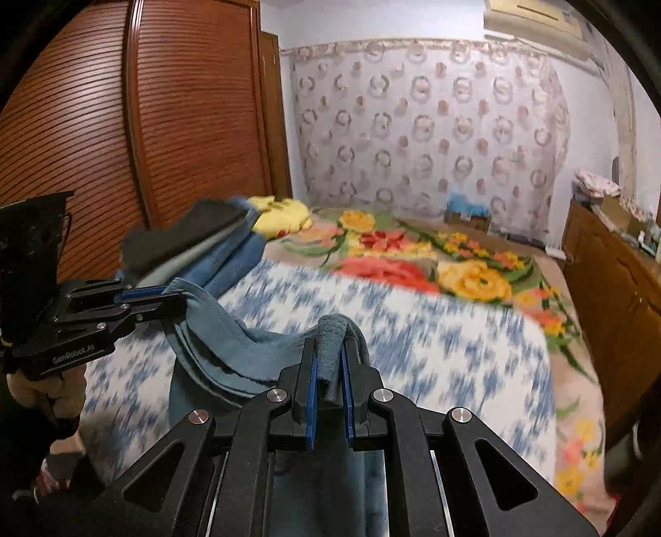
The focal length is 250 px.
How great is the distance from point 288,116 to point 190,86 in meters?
1.408

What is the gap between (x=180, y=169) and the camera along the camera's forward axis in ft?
2.584

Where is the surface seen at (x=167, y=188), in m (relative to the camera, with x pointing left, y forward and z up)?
(0.584, 0.761, 0.341)

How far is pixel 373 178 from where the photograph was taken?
1.933 meters

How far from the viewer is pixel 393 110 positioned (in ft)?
5.128

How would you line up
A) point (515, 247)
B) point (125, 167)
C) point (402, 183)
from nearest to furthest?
1. point (125, 167)
2. point (515, 247)
3. point (402, 183)

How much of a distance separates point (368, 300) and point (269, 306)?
15.3 centimetres

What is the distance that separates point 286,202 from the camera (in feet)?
4.049

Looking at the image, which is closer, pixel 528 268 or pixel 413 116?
pixel 528 268

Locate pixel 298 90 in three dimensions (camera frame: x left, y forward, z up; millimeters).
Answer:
(259, 1743, 1627)

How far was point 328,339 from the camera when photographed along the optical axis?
11.7cm

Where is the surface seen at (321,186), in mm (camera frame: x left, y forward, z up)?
(73, 2188, 852)

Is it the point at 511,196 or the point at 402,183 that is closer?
the point at 511,196

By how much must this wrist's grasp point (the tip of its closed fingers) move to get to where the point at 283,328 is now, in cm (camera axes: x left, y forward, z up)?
(6.5, 22.6, -2.7)

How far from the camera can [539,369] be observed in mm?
241

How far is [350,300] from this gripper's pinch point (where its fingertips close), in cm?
27.0

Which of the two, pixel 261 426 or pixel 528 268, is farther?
pixel 528 268

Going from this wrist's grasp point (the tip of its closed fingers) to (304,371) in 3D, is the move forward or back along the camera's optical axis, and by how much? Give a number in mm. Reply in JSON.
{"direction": "back", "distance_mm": 37}

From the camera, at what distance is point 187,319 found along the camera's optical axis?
0.506 ft

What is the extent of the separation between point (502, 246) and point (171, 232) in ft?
4.353

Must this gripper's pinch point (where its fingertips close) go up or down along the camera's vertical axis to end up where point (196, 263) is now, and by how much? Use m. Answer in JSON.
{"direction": "up", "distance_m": 0.066}

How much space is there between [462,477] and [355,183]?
7.136ft

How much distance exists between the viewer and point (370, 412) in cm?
7.4

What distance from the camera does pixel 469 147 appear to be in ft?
4.809

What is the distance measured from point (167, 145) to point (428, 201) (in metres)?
1.760

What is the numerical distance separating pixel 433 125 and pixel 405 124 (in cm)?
21.7

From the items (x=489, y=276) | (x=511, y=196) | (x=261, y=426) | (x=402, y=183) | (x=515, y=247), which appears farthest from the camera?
(x=402, y=183)
